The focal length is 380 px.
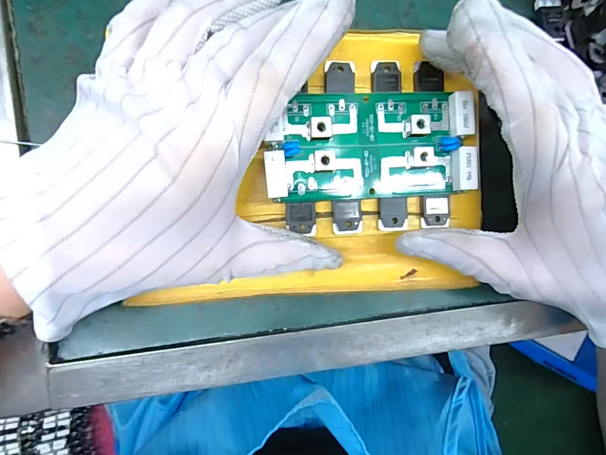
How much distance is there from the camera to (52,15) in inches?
8.01

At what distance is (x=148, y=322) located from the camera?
0.21m

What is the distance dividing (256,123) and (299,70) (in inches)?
1.06

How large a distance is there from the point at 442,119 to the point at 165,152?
0.460 feet

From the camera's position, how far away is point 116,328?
210 mm

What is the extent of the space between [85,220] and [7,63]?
11.8 cm

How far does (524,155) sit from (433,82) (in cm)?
6.6

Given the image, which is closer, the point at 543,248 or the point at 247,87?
the point at 247,87

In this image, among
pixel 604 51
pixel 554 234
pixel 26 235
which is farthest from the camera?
pixel 604 51

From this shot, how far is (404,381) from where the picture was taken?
0.25m

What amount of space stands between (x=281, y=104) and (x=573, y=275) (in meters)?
0.15

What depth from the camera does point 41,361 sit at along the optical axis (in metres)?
0.20

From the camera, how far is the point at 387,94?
0.20 m

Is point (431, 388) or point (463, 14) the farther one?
point (431, 388)

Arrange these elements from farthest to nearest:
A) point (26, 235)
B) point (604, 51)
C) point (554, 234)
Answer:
point (604, 51) → point (554, 234) → point (26, 235)

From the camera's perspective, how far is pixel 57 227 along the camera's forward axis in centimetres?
14.0

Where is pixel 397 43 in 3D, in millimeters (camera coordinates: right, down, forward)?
(51, -99, 202)

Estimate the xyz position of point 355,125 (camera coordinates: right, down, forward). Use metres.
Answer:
(0.027, -0.052, 0.195)

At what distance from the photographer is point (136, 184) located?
142 millimetres

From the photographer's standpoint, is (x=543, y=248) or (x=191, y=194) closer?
(x=191, y=194)

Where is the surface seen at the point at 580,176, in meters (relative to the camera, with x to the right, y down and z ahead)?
(0.119, -0.022, 0.157)

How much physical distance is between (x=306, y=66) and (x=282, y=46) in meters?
0.01

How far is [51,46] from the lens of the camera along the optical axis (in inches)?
8.00
